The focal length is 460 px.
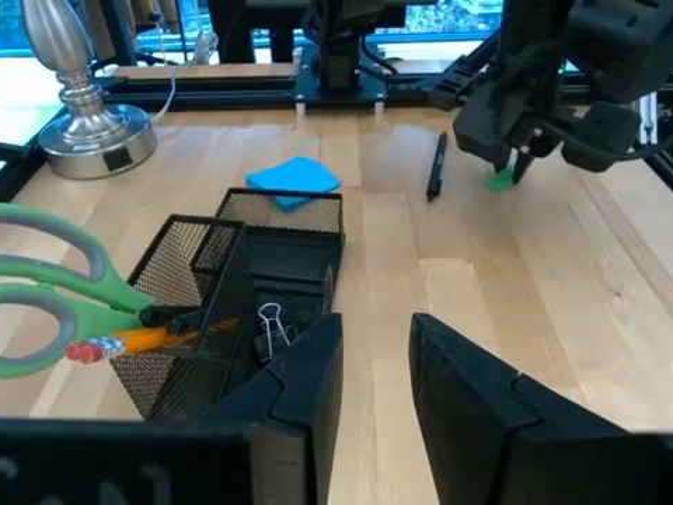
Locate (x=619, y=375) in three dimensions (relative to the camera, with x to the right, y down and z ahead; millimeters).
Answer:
(197, 86, 319)

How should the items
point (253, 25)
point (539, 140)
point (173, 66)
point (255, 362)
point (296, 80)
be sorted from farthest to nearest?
1. point (253, 25)
2. point (173, 66)
3. point (296, 80)
4. point (539, 140)
5. point (255, 362)

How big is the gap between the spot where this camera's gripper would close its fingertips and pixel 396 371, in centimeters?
22.5

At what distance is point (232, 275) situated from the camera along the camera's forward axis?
0.899 ft

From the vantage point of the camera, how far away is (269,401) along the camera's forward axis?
0.207ft

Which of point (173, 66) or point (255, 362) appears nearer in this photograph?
point (255, 362)

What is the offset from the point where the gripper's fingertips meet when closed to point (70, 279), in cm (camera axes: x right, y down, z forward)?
(-12.8, -0.8, 9.1)

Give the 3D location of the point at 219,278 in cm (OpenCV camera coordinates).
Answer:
(-7.1, 1.6, 27.4)

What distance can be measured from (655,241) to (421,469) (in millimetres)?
319

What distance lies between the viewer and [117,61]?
88.52 inches

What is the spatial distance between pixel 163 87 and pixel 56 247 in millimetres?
335

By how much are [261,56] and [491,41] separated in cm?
51.6

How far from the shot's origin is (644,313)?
0.360 m

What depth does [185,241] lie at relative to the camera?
0.999 feet

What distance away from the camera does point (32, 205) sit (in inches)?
18.82

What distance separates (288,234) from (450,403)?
362mm

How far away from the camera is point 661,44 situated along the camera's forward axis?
302 mm

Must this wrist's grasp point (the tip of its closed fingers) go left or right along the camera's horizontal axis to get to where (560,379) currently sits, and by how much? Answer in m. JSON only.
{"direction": "right", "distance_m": 0.148}

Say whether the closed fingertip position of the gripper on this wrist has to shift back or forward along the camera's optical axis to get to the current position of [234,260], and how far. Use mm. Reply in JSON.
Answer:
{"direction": "forward", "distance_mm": 170}

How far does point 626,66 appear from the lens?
31.0 cm

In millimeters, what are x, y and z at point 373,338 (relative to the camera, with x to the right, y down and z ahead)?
(28, 65, 344)

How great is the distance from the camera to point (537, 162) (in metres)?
0.531

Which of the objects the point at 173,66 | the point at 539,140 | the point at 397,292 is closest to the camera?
the point at 397,292

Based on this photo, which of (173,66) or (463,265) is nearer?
(463,265)

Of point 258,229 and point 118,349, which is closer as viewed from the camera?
point 118,349

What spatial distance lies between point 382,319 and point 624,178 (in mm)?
340

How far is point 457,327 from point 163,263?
0.220m
